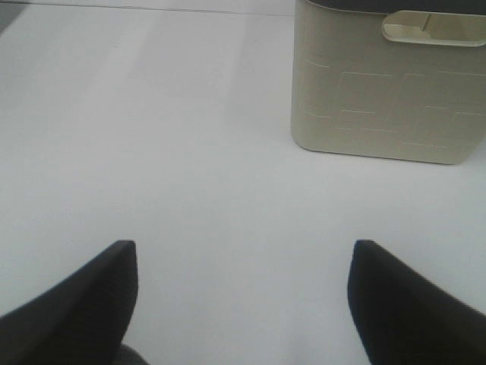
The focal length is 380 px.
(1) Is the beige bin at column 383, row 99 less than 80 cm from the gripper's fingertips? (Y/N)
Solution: Y
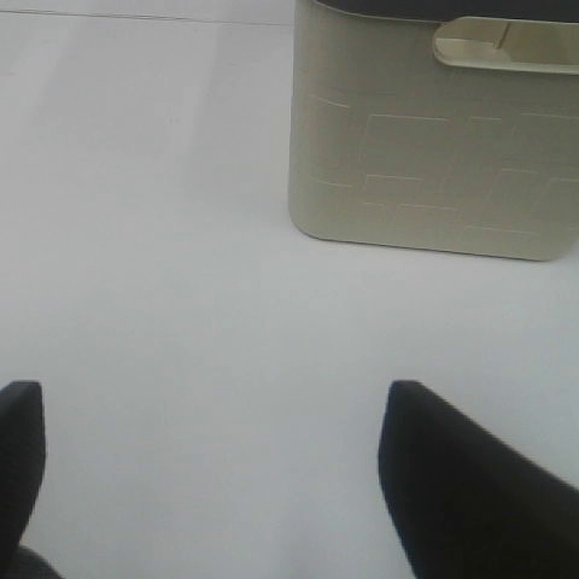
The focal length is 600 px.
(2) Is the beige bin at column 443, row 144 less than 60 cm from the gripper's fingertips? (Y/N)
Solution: Y
